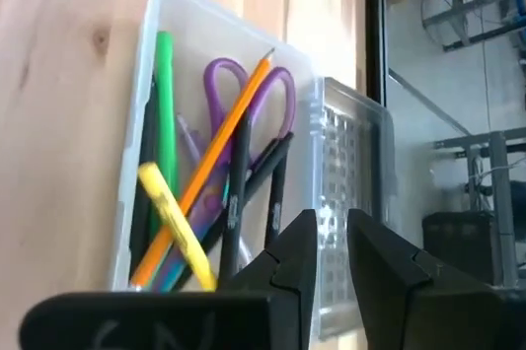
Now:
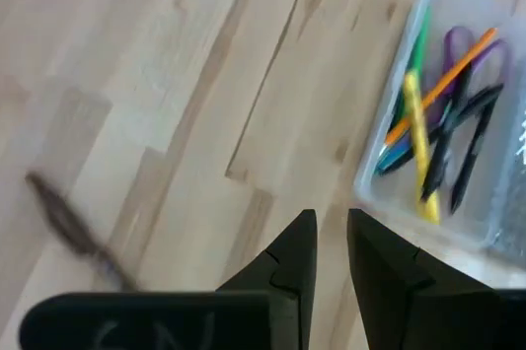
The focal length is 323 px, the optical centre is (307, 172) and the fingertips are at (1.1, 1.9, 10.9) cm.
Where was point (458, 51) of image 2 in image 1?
[227, 98]
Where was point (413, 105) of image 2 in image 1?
[171, 211]
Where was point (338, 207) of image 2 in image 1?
out of view
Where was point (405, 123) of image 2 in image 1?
[163, 239]
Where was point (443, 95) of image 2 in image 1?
[218, 167]
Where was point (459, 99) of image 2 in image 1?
[239, 168]
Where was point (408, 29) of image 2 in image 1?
[137, 68]
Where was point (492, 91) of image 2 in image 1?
[280, 146]
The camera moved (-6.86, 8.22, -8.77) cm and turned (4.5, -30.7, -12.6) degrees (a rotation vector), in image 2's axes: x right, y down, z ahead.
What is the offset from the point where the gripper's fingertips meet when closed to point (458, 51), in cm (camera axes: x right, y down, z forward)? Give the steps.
Same point in image 1: (227, 98)
Lens distortion: small
With the camera's turn undone = (227, 98) rotated by (-4.5, 30.7, 12.6) degrees = (419, 127)
Parallax in y = 127 - 51 = 76 px
Pixels from centre = 127 - 172 = -45 px
Depth = (focal length · move down - pixels from centre · move ahead) / parallax = (323 · 8.22 - (-45) · (-8.77)) / 76 = (2655.06 - 394.65) / 76 = 2260.41 / 76 = 29.7 cm
Right of the camera = (x - centre x) · depth / focal length = (458 - 307) · 29.7 / 323 = 13.9 cm
Down from the camera = (y - centre y) · depth / focal length = (51 - 172) · 29.7 / 323 = -11.1 cm
From the fingertips = (right, down, depth) - fingertips = (13.9, -11.1, 29.7) - (1.1, 1.9, 10.9) = (12.8, -13.0, 18.8) cm
Between the fingers? no
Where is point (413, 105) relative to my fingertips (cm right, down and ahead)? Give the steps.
Same point in image 1: (171, 211)
Lens distortion: small
With the camera's turn undone = (171, 211) rotated by (-4.5, 30.7, 12.6) degrees = (342, 223)
Parallax in y = 223 - 105 = 118 px
Pixels from centre = 223 - 172 = 51 px
Depth = (focal length · move down - pixels from centre · move ahead) / parallax = (323 · 8.22 - 51 · (-8.77)) / 118 = (2655.06 - (-447.27)) / 118 = 3102.33 / 118 = 26.3 cm
Right of the camera = (x - centre x) · depth / focal length = (413 - 307) · 26.3 / 323 = 8.6 cm
Down from the camera = (y - centre y) · depth / focal length = (105 - 172) · 26.3 / 323 = -5.5 cm
From the fingertips = (right, down, depth) - fingertips = (8.6, -5.5, 26.3) - (1.1, 1.9, 10.9) = (7.5, -7.4, 15.4) cm
Between the fingers? no
